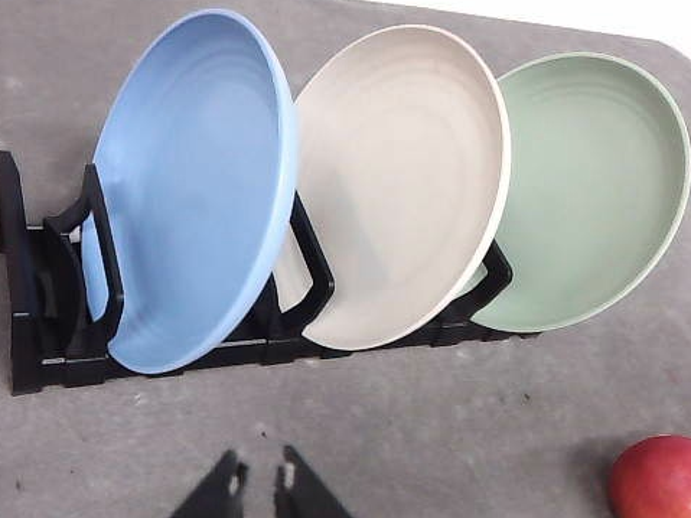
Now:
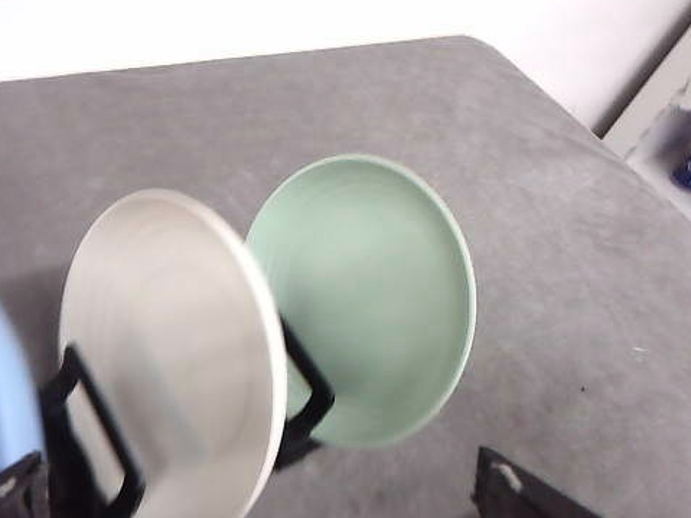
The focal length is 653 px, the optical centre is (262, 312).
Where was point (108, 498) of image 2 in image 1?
[290, 306]
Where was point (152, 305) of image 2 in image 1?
[363, 145]
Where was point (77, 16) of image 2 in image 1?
out of view
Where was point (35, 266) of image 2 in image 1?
hidden
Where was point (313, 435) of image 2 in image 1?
[474, 317]
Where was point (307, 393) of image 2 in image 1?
[483, 273]
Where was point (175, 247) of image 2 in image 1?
[404, 85]
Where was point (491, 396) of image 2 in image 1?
[648, 346]
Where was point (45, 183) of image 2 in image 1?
hidden
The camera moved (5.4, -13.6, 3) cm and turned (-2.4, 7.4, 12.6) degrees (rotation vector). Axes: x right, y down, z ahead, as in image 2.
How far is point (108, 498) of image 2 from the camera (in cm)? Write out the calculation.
In image 1: (290, 306)
Lens distortion: small
Without the rotation = (290, 306) rotated by (2.4, -7.4, -12.6) degrees = (201, 282)
Shift in y = 282 - 498 = -216 px
Pixels from centre = 282 - 312 = -30 px
Depth = (focal length * move down - pixels from centre * move ahead) / shift = (653 * (-13.6) - (-30) * 3) / (-216) = (-8880.8 - (-90)) / (-216) = -8790.8 / (-216) = 40.7 cm
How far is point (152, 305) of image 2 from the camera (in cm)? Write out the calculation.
In image 1: (363, 145)
Lens distortion: small
Without the rotation = (363, 145) rotated by (2.4, -7.4, -12.6) degrees = (237, 108)
Shift in y = 108 - 305 = -197 px
Pixels from centre = 108 - 312 = -204 px
Depth = (focal length * move down - pixels from centre * move ahead) / shift = (653 * (-13.6) - (-204) * 3) / (-197) = (-8880.8 - (-612)) / (-197) = -8268.8 / (-197) = 42.0 cm
